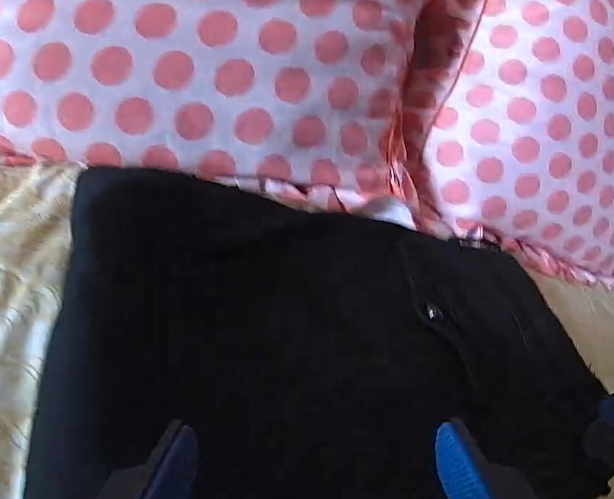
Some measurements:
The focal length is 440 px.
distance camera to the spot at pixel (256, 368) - 0.181 m
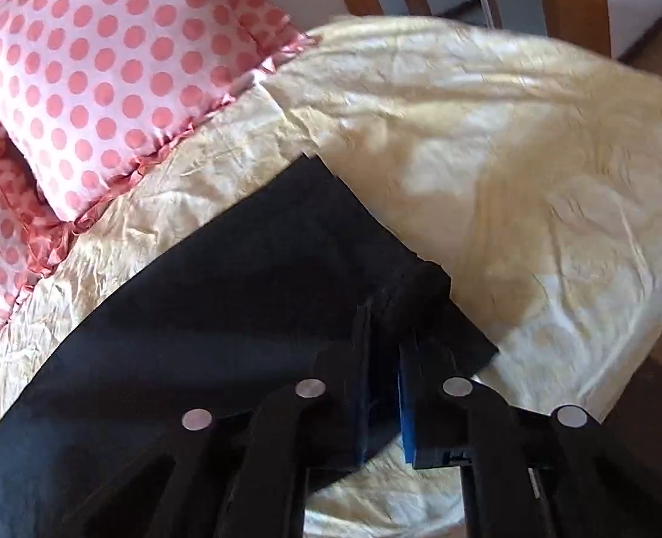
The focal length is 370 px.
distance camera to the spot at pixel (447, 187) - 0.168 m
